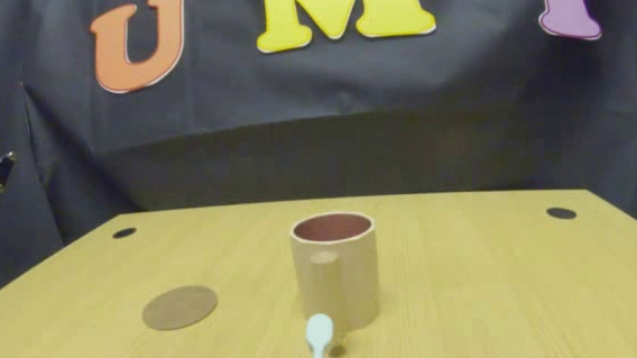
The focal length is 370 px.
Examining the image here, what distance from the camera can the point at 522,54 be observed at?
0.574 meters

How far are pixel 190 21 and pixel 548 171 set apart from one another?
85.4 cm

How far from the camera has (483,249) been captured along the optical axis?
1.414 feet

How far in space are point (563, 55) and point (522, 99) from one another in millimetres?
152

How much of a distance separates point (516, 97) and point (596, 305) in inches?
18.85

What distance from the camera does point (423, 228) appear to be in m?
0.532

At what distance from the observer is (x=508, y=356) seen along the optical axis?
0.765ft

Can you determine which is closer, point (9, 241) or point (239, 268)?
point (239, 268)

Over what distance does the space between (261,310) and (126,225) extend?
0.581 meters

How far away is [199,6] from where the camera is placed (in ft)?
2.332

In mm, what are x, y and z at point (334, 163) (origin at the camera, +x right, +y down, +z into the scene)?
(33, -37, 727)

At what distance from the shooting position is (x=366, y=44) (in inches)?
25.76

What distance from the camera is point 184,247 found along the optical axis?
1.869ft

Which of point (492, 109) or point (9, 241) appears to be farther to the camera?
point (9, 241)

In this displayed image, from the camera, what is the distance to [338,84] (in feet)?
2.240

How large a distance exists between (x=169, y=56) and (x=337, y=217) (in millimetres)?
651

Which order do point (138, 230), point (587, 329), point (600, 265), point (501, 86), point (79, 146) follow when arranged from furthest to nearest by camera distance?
point (79, 146)
point (138, 230)
point (501, 86)
point (600, 265)
point (587, 329)

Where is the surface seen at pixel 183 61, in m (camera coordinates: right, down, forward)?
(-0.299, -0.318, 0.739)

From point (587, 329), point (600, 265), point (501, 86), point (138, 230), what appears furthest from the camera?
point (138, 230)

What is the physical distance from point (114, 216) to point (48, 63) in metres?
0.579

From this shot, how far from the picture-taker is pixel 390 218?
23.23 inches

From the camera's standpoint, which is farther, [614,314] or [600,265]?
[600,265]

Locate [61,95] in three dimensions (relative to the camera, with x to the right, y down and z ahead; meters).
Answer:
(-0.706, -0.310, 0.793)
